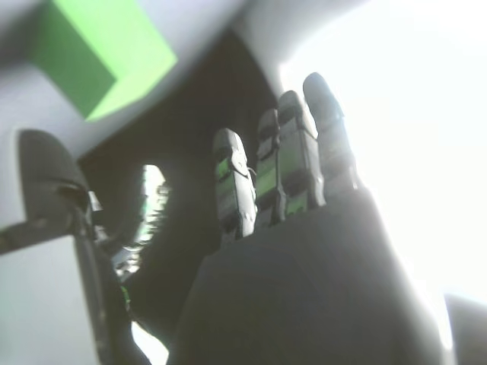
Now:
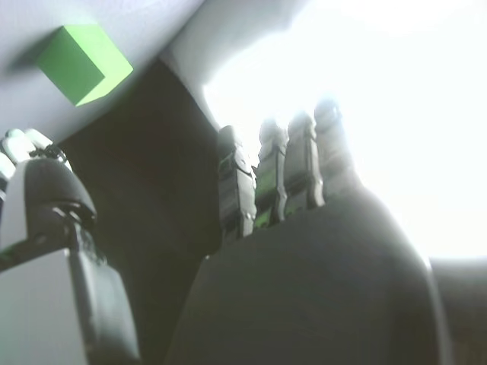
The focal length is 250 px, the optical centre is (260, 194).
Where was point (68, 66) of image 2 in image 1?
[68, 59]
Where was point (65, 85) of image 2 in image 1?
[70, 90]
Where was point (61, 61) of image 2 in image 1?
[58, 50]
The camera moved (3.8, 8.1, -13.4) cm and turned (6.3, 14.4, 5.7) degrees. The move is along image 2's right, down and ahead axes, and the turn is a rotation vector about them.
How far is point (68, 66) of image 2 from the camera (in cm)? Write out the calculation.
Same point in image 1: (68, 59)
Lens distortion: small
Without the rotation = (68, 59) rotated by (-6.3, -14.4, -5.7) degrees = (-58, 88)
Disparity in x = -58 - 68 = -126 px
Pixels from centre = -58 - 260 = -318 px
Depth = (focal length * move right - pixels from centre * move ahead) / disparity = (250 * 3.8 - (-318) * (-13.4)) / (-126) = (950 - 4261.2) / (-126) = -3311.2 / (-126) = 26.3 cm
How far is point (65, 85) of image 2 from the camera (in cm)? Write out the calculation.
Same point in image 1: (70, 90)
Lens distortion: small
Without the rotation = (70, 90) rotated by (-6.3, -14.4, -5.7) degrees = (-55, 124)
Disparity in x = -55 - 65 = -120 px
Pixels from centre = -55 - 260 = -315 px
Depth = (focal length * move right - pixels from centre * move ahead) / disparity = (250 * 3.8 - (-315) * (-13.4)) / (-120) = (950 - 4221) / (-120) = -3271 / (-120) = 27.3 cm
